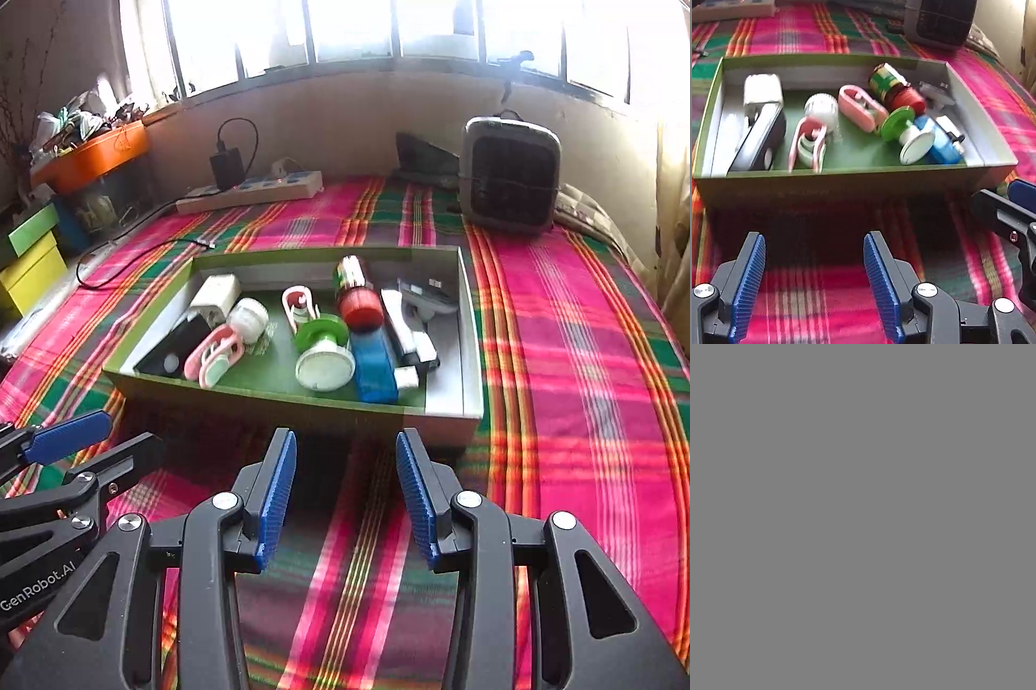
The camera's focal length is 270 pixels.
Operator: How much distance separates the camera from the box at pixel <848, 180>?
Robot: 16 cm
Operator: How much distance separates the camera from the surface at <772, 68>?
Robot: 23 cm
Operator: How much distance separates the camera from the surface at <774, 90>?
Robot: 21 cm
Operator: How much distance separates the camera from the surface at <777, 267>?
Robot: 14 cm
